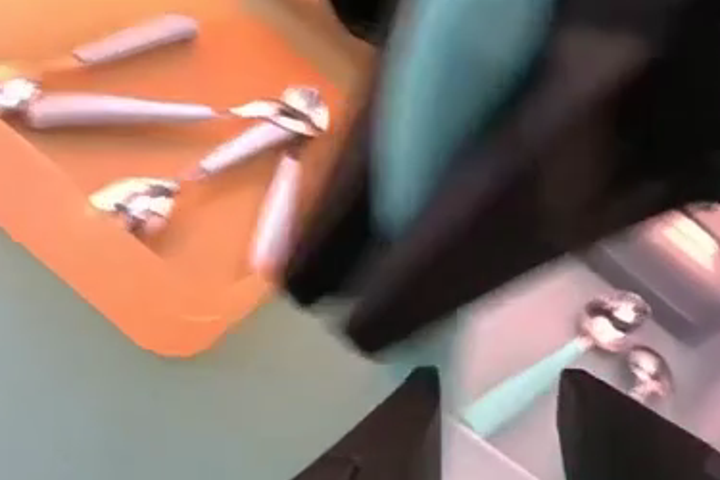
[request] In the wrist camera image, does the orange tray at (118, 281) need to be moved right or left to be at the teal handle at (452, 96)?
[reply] Right.
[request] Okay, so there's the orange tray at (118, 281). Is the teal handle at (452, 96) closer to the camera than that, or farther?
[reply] Closer.
